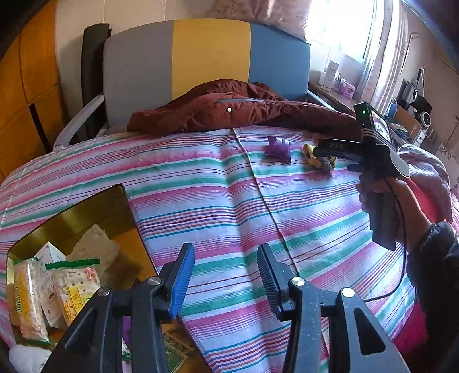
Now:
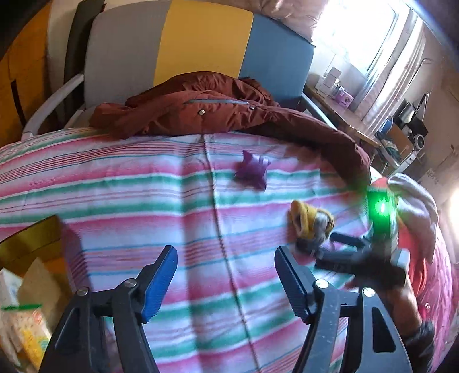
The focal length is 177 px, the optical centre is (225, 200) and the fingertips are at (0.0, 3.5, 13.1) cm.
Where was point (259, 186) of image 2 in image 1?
[285, 162]
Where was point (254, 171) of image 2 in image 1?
[279, 149]
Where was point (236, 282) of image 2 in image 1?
[282, 230]
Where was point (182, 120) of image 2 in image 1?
[214, 116]
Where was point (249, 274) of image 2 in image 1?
[290, 224]
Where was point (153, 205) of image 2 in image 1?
[203, 179]
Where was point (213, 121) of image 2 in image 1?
[238, 116]
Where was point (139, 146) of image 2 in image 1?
[180, 139]
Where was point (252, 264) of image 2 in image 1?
[291, 216]
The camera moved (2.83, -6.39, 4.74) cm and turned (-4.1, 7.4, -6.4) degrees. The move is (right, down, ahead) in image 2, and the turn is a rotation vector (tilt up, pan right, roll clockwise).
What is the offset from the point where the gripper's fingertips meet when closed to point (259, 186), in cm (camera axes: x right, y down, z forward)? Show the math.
Match in image 1: (285, 162)
Lens distortion: too large to triangulate
Depth ~ 28.3 cm
Right of the camera = (x - centre x) * depth / focal length = (259 - 225) * 28.3 / 177 = 5.4 cm
Down from the camera = (y - centre y) * depth / focal length = (186 - 200) * 28.3 / 177 = -2.2 cm
From the fingertips = (right, down, depth) - fingertips = (5.4, -2.2, 28.3) - (0.0, 3.5, 13.1) = (5.4, -5.7, 15.2) cm
Would closing now pinch that exact spot? no
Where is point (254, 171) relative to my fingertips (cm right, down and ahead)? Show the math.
Match in image 1: (279, 149)
Lens distortion: too large to triangulate
Depth ~ 27.1 cm
Right of the camera ~ 4.6 cm
Down from the camera ~ -4.6 cm
From the fingertips = (right, down, depth) - fingertips = (4.6, -4.6, 27.1) - (0.0, 3.5, 13.1) = (4.6, -8.1, 14.0) cm
Would closing now pinch that exact spot? no
